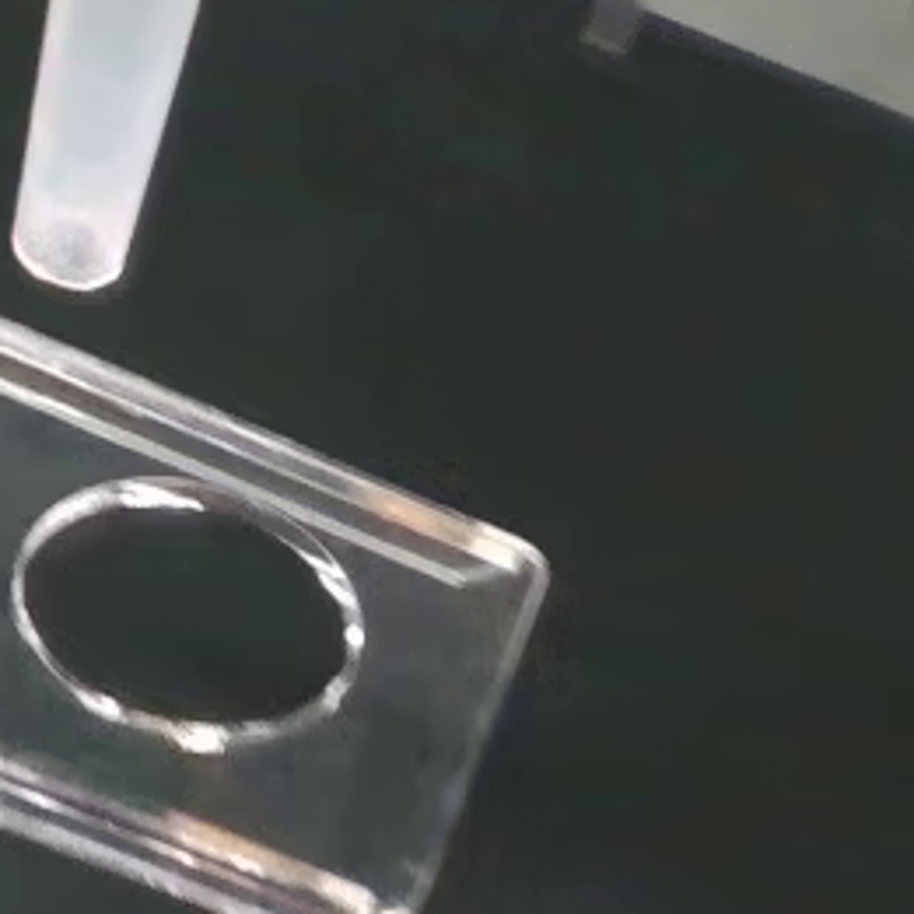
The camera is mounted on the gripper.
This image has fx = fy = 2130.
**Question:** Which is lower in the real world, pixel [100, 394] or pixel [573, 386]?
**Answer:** pixel [573, 386]

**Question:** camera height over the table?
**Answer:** around 39.7 cm

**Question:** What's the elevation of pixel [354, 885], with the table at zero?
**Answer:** around 18.3 cm

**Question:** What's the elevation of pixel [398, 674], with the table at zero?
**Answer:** around 18.7 cm

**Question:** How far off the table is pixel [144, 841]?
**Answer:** around 17.9 cm

